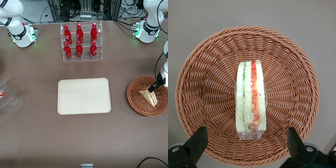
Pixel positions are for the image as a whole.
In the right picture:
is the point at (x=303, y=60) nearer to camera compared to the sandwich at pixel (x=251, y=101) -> no
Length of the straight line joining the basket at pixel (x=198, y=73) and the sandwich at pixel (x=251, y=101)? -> about 14.2 cm
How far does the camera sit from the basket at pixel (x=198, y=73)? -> about 29.6 cm
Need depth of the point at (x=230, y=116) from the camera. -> about 32.1 cm
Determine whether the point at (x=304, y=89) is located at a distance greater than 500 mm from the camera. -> no
